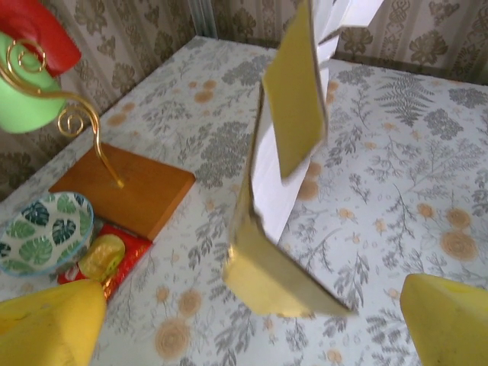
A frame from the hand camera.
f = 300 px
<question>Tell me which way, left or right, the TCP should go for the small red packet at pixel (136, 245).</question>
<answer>left</answer>
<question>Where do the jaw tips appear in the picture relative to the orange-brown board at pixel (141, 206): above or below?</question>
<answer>below</answer>
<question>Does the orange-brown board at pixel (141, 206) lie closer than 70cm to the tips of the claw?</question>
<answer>yes</answer>
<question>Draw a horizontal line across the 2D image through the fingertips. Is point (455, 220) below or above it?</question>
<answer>above</answer>
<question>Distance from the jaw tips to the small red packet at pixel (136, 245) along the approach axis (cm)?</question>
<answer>25.3</answer>
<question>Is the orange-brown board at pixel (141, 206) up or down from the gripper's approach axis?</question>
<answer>down</answer>
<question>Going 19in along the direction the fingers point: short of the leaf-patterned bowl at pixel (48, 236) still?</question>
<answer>no</answer>
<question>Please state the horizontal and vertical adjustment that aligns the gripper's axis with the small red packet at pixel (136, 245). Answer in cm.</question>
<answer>15.2 left; 17.9 down</answer>
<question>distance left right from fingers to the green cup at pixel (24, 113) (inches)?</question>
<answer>9.9 left</answer>
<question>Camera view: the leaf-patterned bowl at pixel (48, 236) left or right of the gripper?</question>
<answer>left</answer>
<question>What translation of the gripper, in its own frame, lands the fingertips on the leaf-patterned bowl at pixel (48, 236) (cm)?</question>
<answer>28.9 left; 18.3 down; 27.8 forward</answer>
